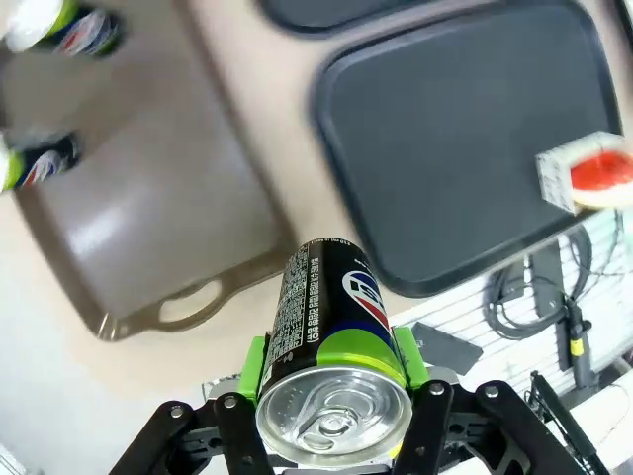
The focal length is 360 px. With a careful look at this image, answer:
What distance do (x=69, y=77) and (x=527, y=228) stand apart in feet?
1.722

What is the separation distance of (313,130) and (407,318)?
0.375 meters

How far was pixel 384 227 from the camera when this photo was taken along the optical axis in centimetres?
35.0

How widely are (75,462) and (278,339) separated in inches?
31.53

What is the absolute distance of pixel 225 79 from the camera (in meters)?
0.290

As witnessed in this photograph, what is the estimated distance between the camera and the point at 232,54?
282 millimetres

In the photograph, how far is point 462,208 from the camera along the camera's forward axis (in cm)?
34.5

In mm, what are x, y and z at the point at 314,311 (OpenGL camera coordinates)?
(-3, -20, -126)

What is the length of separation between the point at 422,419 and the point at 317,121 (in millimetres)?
278

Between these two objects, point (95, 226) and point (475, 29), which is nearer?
point (475, 29)

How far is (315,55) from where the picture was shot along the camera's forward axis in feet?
0.940

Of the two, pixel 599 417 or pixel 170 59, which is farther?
pixel 599 417

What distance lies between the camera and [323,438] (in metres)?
0.109

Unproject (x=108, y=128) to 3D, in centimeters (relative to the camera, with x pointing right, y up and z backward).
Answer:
(-21.6, 12.8, -29.8)

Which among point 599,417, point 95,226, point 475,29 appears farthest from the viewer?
point 599,417

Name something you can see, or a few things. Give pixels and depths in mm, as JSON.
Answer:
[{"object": "brown tray", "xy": [148, 208], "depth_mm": 334}]

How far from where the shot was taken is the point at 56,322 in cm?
38.9

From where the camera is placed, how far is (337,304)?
0.127m
